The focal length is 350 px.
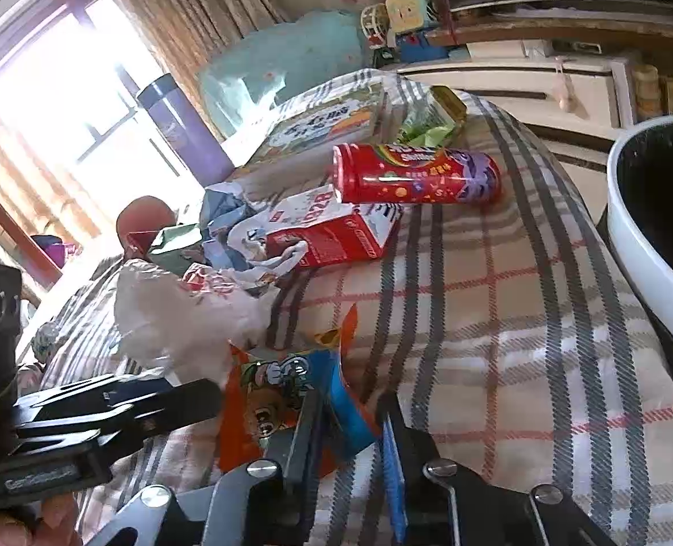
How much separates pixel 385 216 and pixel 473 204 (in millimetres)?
52

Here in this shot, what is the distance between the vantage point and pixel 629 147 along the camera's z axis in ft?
0.44

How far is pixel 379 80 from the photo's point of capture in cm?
50.4

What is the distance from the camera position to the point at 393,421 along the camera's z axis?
0.10 metres

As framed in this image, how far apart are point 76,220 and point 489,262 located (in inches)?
139.42

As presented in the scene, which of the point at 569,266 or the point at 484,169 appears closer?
the point at 569,266

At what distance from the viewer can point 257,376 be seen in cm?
13.8

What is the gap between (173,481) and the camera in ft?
0.50

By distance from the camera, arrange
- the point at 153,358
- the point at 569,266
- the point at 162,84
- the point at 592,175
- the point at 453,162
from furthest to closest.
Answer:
the point at 592,175 > the point at 162,84 > the point at 453,162 > the point at 153,358 > the point at 569,266

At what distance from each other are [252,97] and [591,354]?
6.006 feet

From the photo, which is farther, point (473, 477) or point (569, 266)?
point (569, 266)

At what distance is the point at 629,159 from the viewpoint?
13.3 centimetres

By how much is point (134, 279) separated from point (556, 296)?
18.7cm

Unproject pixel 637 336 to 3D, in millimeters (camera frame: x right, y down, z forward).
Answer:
(101, 18, 85)

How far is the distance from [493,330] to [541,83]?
3.687 ft

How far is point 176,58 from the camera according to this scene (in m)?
1.81

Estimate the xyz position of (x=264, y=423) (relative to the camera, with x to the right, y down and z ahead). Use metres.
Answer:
(-0.030, 0.061, 0.133)

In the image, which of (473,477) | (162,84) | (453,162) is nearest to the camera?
(473,477)

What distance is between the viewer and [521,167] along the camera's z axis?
0.613 feet

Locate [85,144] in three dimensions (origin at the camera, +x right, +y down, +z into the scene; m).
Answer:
(-2.382, -1.293, 2.586)

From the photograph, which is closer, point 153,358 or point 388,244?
point 153,358

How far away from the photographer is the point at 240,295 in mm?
173

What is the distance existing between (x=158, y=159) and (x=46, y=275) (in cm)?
162.6
